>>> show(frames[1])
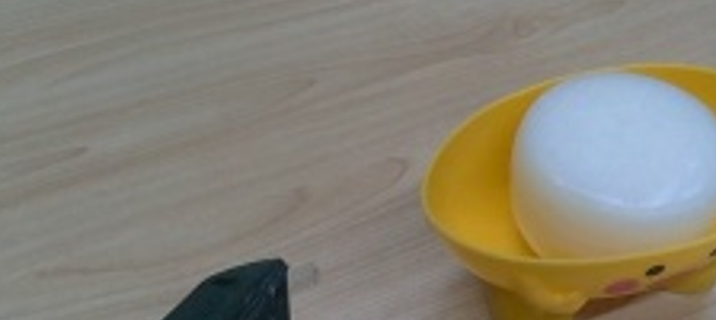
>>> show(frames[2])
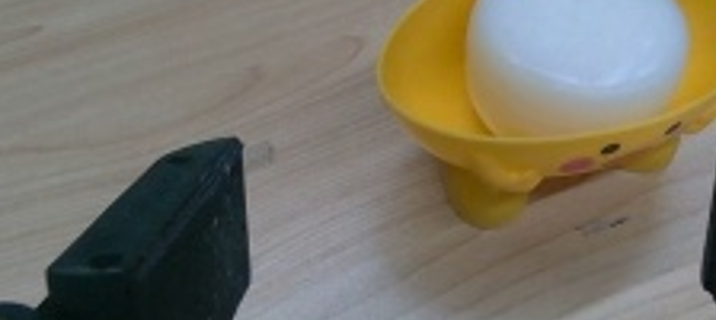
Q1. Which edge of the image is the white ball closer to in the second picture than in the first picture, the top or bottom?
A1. top

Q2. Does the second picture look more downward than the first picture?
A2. yes

